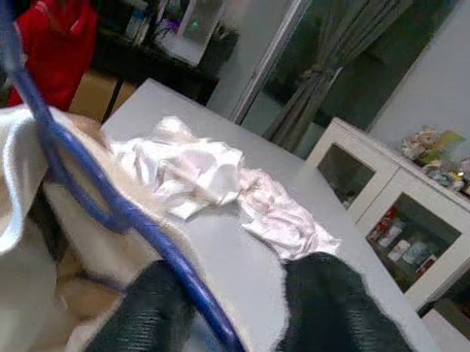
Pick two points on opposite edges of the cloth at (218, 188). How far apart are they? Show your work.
Physical span ≈ 44.3 cm
Edges: (128, 141), (335, 250)
Span in the image = √((335 - 128)² + (250 - 141)²) = 234 px
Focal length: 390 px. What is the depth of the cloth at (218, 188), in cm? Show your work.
Depth = focal length · physical span / span in the image = 390 · 44.3 / 234 = 73.8 cm
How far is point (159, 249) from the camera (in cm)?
9.3
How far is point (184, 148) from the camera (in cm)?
70.8
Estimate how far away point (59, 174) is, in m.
0.120
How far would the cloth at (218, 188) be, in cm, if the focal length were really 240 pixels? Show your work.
Depth = focal length · physical span / span in the image = 240 · 44.3 / 234 = 45.4 cm
